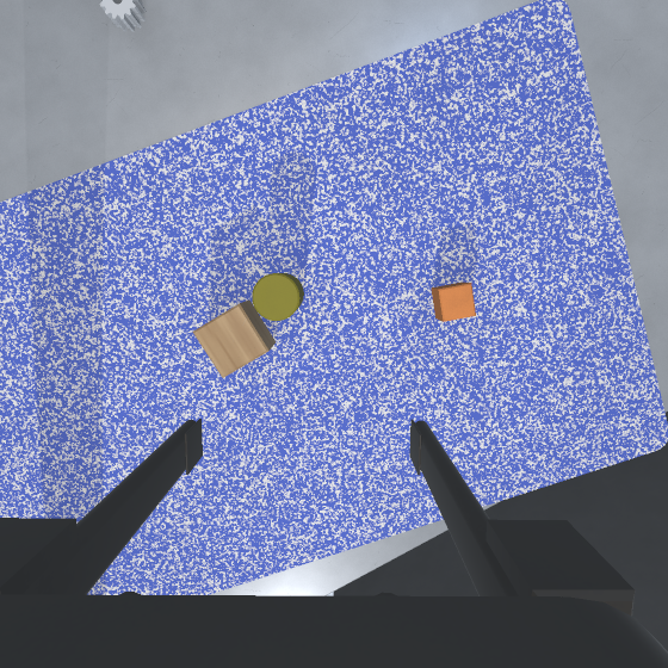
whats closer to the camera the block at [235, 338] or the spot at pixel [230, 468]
block at [235, 338]
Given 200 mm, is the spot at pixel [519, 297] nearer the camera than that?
No
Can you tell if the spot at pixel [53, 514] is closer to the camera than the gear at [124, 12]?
No
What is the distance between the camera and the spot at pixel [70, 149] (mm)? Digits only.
303
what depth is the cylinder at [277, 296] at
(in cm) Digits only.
27.3
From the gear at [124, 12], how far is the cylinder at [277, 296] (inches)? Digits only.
8.5
